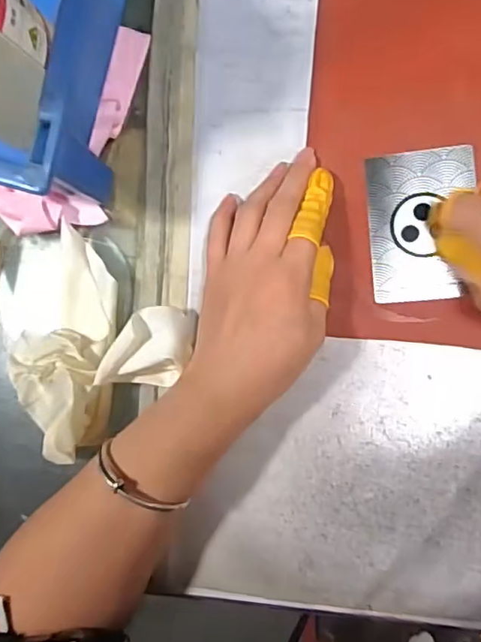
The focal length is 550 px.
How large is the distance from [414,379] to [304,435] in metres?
0.075

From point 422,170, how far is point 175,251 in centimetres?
15.9

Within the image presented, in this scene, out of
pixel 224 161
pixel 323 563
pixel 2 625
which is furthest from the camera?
pixel 224 161

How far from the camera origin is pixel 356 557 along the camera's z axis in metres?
0.324

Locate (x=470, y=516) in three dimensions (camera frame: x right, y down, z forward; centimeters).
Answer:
(13.4, 11.4, 31.7)

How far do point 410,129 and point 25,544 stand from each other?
1.085 feet

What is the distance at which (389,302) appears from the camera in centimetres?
32.7

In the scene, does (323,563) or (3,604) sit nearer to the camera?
(3,604)

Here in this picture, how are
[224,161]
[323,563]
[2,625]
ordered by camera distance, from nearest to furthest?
1. [2,625]
2. [323,563]
3. [224,161]

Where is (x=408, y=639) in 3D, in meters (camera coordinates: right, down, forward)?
(0.127, 0.241, 0.409)

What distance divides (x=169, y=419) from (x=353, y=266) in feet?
0.461

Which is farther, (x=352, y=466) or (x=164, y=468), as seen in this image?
(x=352, y=466)

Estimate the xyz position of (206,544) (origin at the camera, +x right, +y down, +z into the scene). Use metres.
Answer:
(-0.021, 0.140, 0.343)

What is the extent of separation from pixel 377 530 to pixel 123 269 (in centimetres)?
23.4

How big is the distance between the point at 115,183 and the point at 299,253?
0.150 meters

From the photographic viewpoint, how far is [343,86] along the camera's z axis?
34.5cm

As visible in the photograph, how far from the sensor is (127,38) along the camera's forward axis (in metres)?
0.368

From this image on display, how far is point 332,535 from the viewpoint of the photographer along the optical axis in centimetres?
32.8

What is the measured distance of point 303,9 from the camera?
1.166ft

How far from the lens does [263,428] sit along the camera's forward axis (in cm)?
33.9

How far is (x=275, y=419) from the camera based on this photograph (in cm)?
33.8

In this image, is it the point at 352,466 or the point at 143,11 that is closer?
the point at 352,466

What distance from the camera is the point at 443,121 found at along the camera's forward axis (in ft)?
1.090
